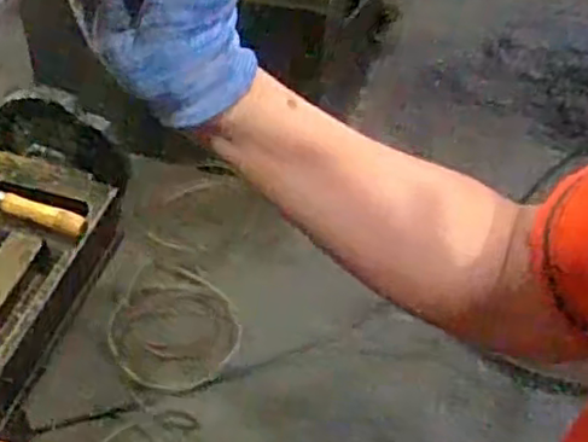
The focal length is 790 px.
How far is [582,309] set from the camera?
0.395m

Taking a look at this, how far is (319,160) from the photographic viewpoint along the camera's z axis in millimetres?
409

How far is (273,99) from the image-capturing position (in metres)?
0.394

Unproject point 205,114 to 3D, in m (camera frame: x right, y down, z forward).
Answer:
(-0.042, -0.050, 0.371)

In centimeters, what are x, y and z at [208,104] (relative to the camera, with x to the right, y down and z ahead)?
(-4.1, -5.4, 36.7)

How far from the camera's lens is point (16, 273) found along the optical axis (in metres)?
0.593

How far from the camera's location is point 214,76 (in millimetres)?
361

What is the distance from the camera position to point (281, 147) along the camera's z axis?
401 millimetres

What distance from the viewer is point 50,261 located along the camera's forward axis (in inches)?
23.98

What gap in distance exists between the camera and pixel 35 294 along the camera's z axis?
58.1 centimetres

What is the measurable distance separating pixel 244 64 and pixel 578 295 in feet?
0.613

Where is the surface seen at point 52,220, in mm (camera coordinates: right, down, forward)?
(-195, -1, 616)

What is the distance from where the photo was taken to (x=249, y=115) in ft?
1.280
